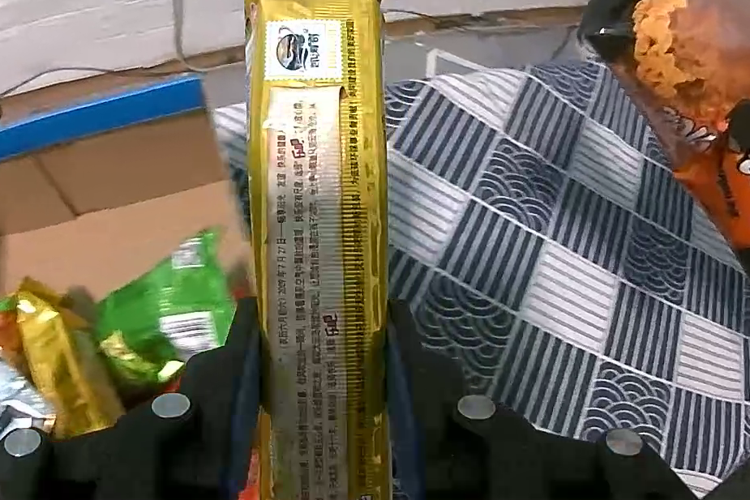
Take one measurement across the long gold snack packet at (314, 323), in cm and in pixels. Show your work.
Physical span ≈ 2.7 cm
Edges: (261, 324), (385, 323)
Span in pixels = sqrt((385 - 261)^2 + (324 - 323)^2) = 124 px
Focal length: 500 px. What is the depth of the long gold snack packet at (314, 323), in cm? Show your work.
Distance = focal length * physical span / span in pixels = 500 * 2.7 / 124 = 10.9 cm
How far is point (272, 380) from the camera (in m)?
0.10
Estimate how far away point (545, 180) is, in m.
0.40
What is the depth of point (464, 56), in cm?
100.3
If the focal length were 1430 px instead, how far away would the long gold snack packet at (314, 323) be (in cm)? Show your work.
Distance = focal length * physical span / span in pixels = 1430 * 2.7 / 124 = 31.1 cm
